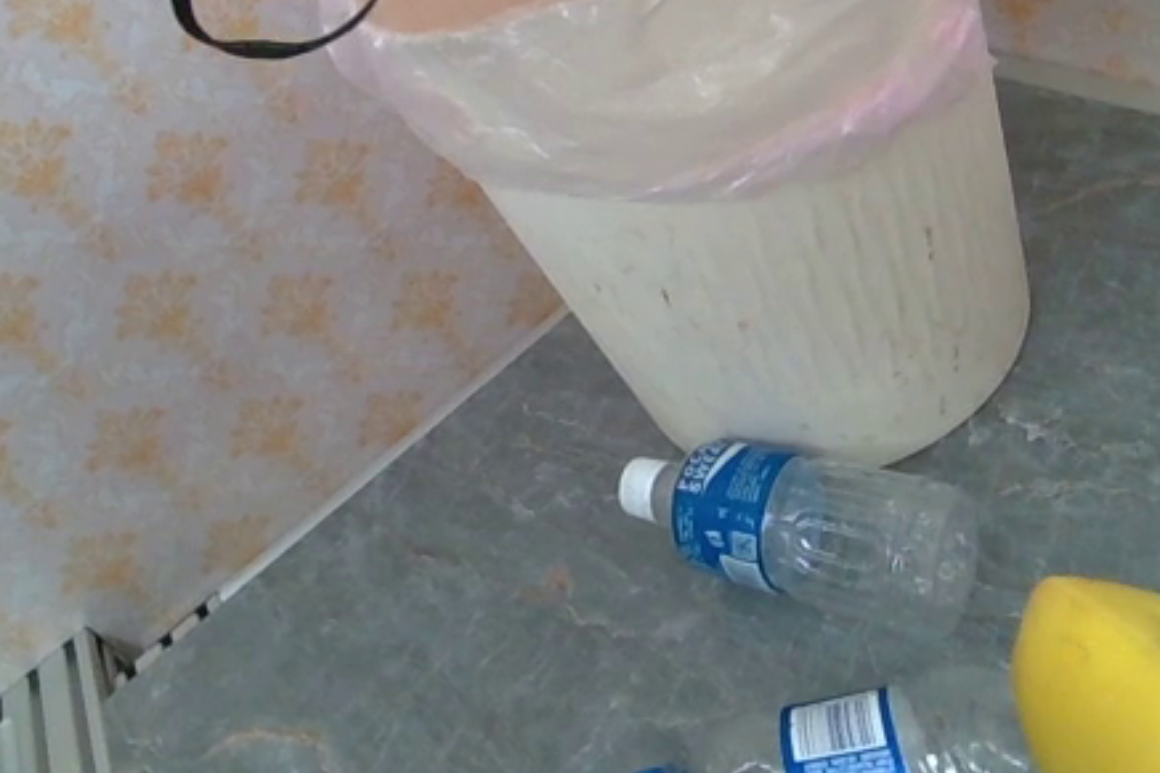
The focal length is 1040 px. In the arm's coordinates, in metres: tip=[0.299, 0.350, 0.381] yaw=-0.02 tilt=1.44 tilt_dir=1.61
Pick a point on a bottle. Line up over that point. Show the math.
Bottle: at (858, 543)
Going straight down, the gripper lands: below the image
Gap right in the image ≈ 0.015 m
Gap up in the image ≈ 0.222 m
Image right, in the arm's axes = (cos(yaw), sin(yaw)) = (cos(-0.02), sin(-0.02)) = (1.000, -0.020)
Image up, in the arm's axes = (-sin(yaw), cos(yaw)) = (0.020, 1.000)
Move = gap right * image right + gap up * image up = 0.015 * (1.000, -0.020) + 0.222 * (0.020, 1.000) = (0.019, 0.222) m
Goal = tip + move = (0.299, 0.350) + (0.019, 0.222) = (0.318, 0.572) m
Length of the move = sqrt(0.019^2 + 0.222^2) = 0.223 m
Lined up before moving (within 0.02 m)? 0.223 >= 0.02, so no
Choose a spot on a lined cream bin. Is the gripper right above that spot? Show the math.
Lined cream bin: at (715, 91)
Going straight down, the gripper lands: below the image
Gap right in the image ≈ 0.033 m
Gap up in the image ≈ 0.265 m
Image right, in the arm's axes = (cos(yaw), sin(yaw)) = (cos(-0.02), sin(-0.02)) = (1.000, -0.020)
Image up, in the arm's axes = (-sin(yaw), cos(yaw)) = (0.020, 1.000)
Move = gap right * image right + gap up * image up = 0.033 * (1.000, -0.020) + 0.265 * (0.020, 1.000) = (0.038, 0.264) m
Goal = tip + move = (0.299, 0.350) + (0.038, 0.264) = (0.337, 0.614) m
Length of the move = sqrt(0.038^2 + 0.264^2) = 0.267 m
Lined up (within 0.02 m)? 0.267 >= 0.02, so no
